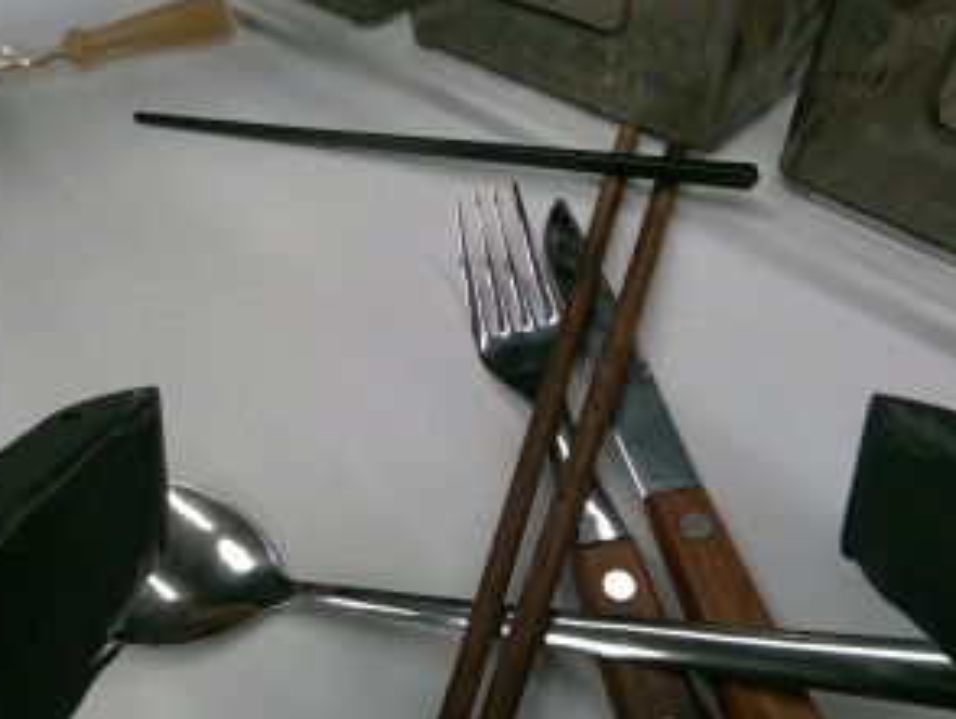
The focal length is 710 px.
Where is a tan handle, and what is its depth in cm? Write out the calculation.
Pixel: (190, 21)
Edges: (67, 52), (224, 12)
Span in pixels = sqrt((224 - 67)^2 + (52 - 12)^2) = 162 px
True span: about 7.6 cm
Distance = focal length * true span / span in pixels = 710 * 7.6 / 162 = 33.3 cm
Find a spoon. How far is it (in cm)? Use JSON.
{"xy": [219, 583], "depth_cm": 14.4}
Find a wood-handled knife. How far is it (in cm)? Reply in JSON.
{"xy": [769, 714], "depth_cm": 11.3}
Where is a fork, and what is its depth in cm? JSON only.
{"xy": [512, 291], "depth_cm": 19.7}
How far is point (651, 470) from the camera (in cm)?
15.0
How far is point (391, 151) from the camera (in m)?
0.253
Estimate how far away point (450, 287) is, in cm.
20.3
